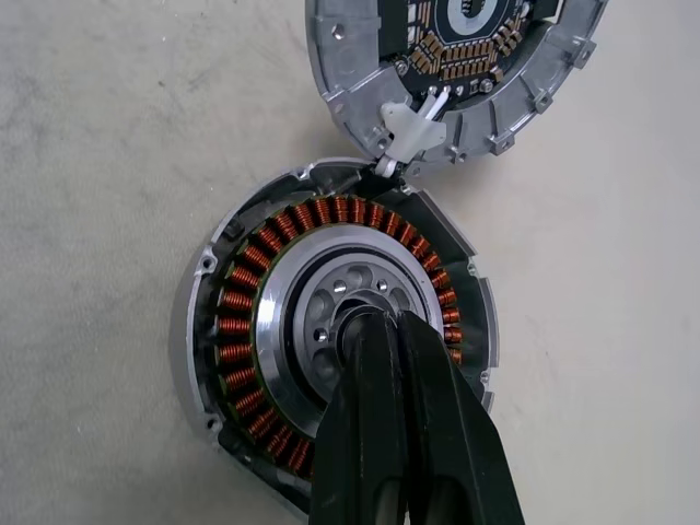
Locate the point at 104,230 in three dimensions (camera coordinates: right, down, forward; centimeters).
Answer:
(-5.9, -0.7, 10.5)

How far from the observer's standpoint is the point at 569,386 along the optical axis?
0.184m

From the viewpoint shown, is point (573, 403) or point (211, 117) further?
point (573, 403)

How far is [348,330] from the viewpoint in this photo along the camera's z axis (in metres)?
0.096

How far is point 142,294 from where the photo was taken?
0.107 metres

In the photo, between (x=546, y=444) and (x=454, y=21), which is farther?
(x=546, y=444)

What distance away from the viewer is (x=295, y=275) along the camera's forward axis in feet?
0.343

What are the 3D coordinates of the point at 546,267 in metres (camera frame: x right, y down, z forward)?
(0.089, 0.004, 0.191)

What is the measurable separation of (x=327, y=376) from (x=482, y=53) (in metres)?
0.091

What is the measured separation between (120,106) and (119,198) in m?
0.025

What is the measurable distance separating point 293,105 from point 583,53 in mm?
87

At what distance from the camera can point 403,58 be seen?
0.346 feet

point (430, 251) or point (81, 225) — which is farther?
point (430, 251)

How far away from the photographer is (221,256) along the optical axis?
9.9cm

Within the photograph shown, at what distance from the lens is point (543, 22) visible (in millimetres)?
117

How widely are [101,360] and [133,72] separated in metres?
0.076

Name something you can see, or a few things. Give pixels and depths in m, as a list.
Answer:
- motor housing [235, 329]: 0.097 m
- lid [459, 66]: 0.112 m

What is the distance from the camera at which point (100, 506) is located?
0.094m
